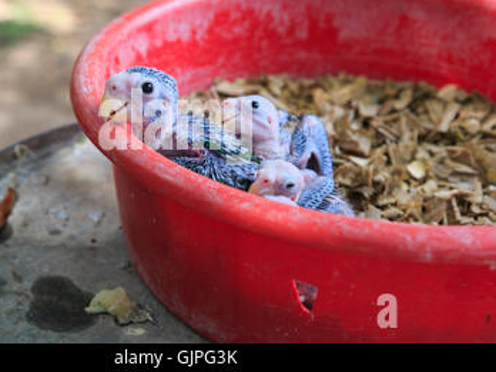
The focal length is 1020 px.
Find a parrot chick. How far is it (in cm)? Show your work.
Location: (176, 127)
Edges: (107, 80), (252, 180)
Span in the image = √((252 - 107)² + (180 - 80)²) = 176 px
Real span ≈ 9.0 cm
Depth = focal length · real span / span in the image = 1020 · 9.0 / 176 = 52.2 cm
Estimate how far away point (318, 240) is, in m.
0.448
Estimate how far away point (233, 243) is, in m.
0.486
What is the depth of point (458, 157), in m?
0.658
